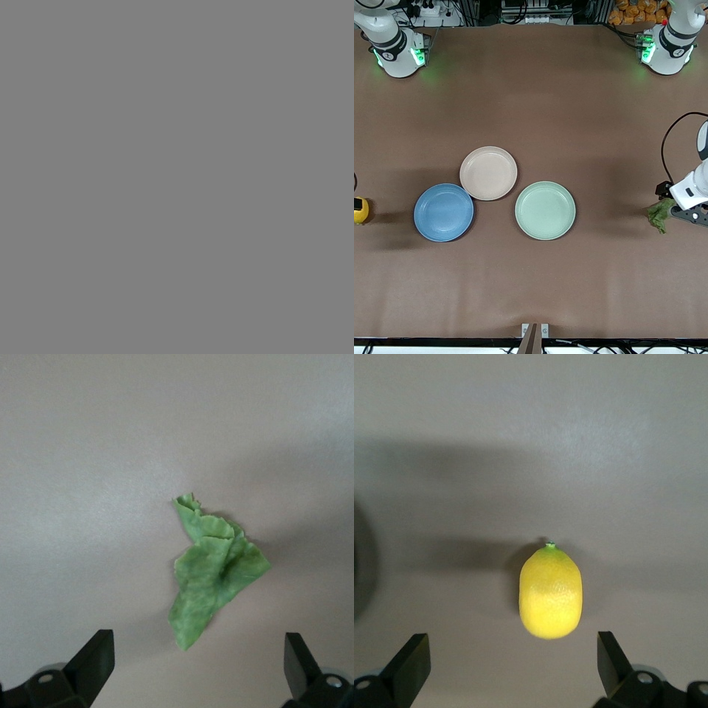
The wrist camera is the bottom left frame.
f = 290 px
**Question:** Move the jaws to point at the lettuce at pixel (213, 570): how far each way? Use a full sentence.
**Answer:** Lining up the fingers on the lettuce at pixel (213, 570) means moving them 0.7 centimeters to the right and 2.7 centimeters up.

